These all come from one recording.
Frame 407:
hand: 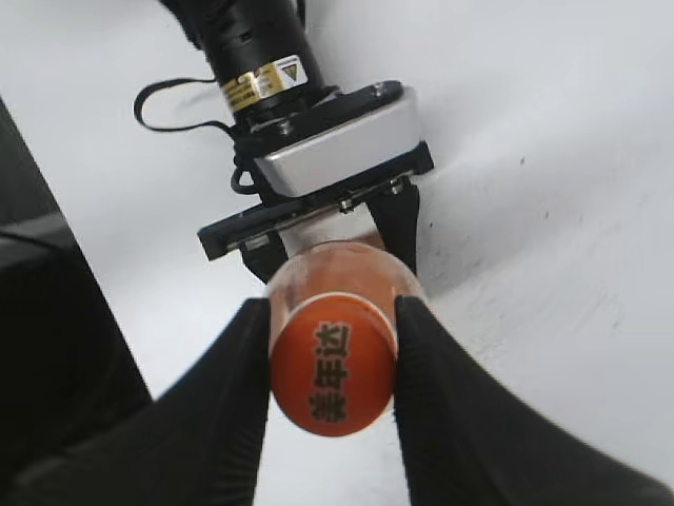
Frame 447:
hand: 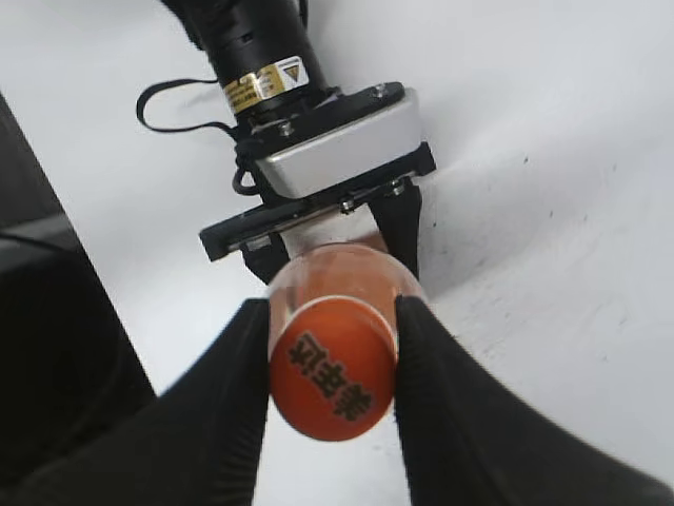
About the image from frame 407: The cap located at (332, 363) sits 12 millimeters from the gripper's fingertips.
